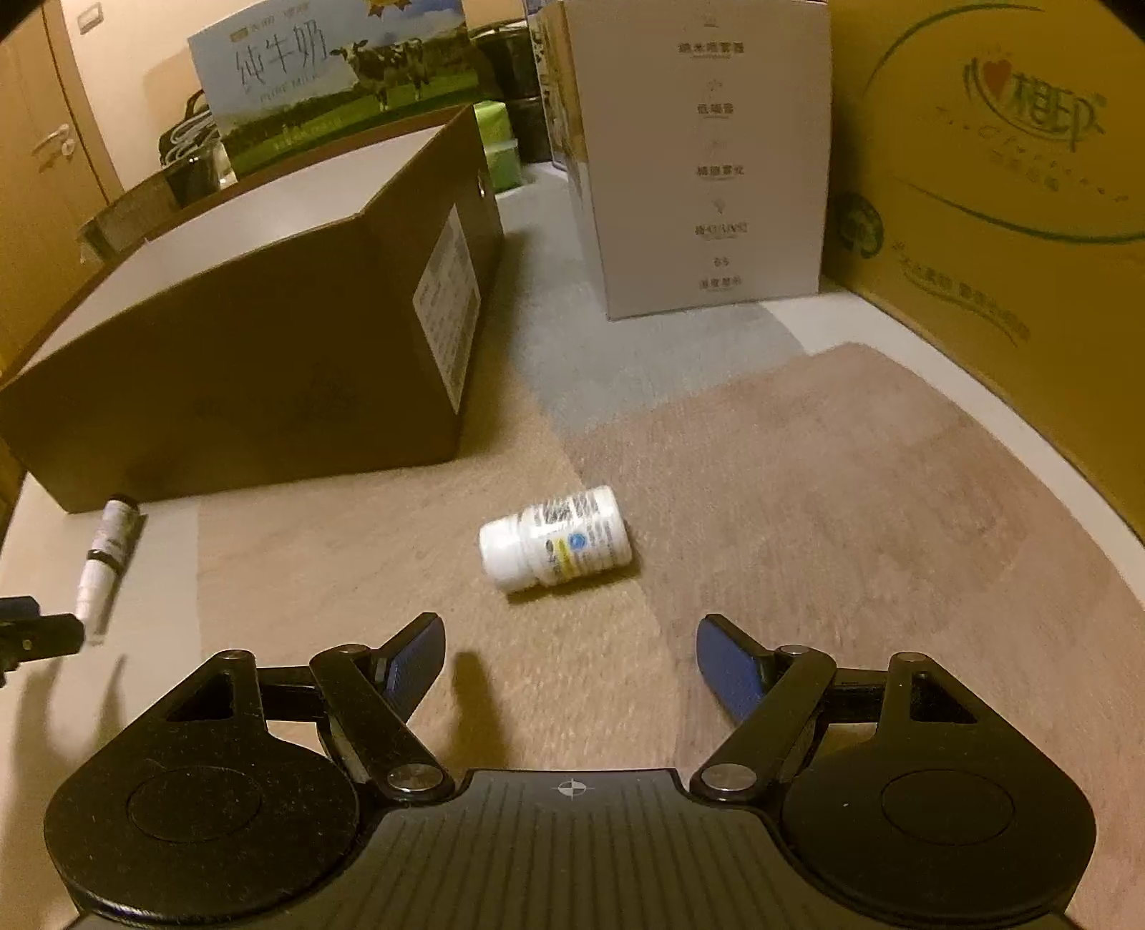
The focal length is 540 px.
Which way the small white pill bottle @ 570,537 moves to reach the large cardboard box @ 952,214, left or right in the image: right.
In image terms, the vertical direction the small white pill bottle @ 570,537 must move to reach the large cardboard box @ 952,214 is up.
